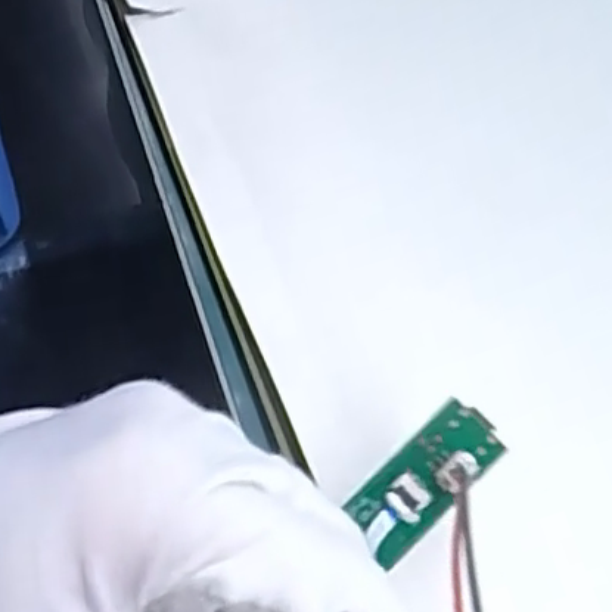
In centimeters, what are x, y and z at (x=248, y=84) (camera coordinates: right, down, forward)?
(-3.2, -12.1, 47.8)

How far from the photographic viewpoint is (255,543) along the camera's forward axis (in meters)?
0.137

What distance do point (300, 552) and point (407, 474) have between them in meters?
0.076

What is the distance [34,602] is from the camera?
13.2 cm

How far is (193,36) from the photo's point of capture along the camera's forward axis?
1.488 feet

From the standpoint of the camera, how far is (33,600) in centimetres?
13.2

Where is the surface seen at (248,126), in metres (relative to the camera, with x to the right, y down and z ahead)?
(-0.033, -0.102, 0.495)

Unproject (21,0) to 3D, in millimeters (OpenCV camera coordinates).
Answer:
(-274, -294, 822)

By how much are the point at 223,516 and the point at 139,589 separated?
16 mm

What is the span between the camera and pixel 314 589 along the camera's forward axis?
13.8cm

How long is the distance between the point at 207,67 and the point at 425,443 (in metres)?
0.315

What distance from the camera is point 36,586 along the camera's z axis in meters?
0.132

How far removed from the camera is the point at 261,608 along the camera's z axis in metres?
0.137

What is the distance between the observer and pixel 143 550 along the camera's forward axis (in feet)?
0.436

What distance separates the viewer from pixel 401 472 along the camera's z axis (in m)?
0.213
